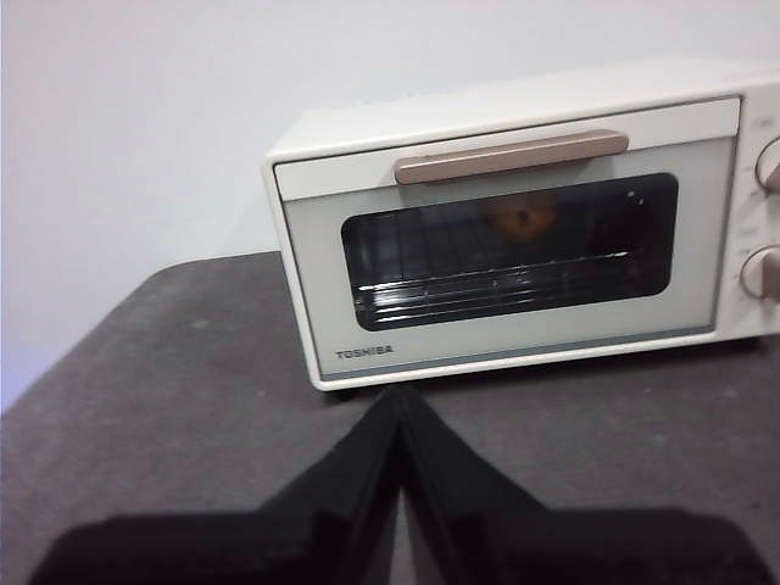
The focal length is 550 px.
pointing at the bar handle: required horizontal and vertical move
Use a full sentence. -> In its own frame, the gripper should go toward the bar handle by 64 mm to the right and 33 mm up.
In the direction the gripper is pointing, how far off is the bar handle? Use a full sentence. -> Along the tool axis, the bar handle sits beyond the tool tip by 225 mm.
